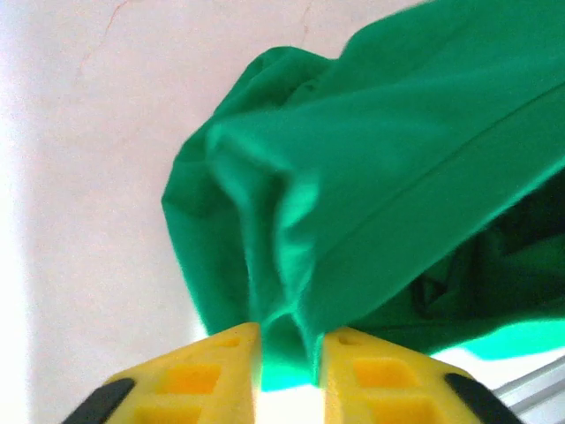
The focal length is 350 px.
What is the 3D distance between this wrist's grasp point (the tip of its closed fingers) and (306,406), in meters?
0.217

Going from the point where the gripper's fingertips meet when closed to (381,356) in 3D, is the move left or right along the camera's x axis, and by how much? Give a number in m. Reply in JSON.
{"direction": "right", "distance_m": 0.019}

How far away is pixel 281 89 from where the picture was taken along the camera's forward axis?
10.37 inches

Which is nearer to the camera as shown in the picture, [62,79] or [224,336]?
[224,336]

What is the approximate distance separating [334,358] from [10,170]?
0.296 metres

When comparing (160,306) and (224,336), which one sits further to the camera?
(160,306)

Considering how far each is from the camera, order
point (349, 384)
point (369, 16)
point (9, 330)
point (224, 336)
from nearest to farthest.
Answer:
point (349, 384) → point (224, 336) → point (9, 330) → point (369, 16)

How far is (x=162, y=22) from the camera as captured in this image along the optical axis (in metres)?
0.288

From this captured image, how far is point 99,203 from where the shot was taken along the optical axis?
26.8 centimetres

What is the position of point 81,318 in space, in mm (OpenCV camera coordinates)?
(-151, 80, 258)

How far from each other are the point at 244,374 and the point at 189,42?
29.1cm

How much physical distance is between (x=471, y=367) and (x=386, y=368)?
0.279 m

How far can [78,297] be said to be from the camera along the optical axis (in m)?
0.260

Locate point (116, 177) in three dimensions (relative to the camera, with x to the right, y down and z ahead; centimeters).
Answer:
(-13.1, -2.7, 27.1)

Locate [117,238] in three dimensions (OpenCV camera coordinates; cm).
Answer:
(-12.8, 2.0, 26.7)

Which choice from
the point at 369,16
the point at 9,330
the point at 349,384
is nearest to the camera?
the point at 349,384

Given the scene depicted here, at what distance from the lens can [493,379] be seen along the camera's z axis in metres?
0.295

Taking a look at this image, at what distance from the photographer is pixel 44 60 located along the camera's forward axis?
273 mm

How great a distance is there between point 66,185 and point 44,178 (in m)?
0.017

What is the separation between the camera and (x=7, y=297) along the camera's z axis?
253mm

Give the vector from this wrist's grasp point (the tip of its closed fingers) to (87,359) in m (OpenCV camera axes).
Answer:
(-0.147, 0.075, 0.163)

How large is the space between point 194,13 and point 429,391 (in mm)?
322

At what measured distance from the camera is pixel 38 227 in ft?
0.854

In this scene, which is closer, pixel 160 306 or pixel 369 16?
pixel 160 306

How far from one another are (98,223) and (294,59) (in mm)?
197

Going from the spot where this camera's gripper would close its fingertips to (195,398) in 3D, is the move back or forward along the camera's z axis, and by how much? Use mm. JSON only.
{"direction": "back", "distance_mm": 34}

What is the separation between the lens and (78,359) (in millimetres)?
256
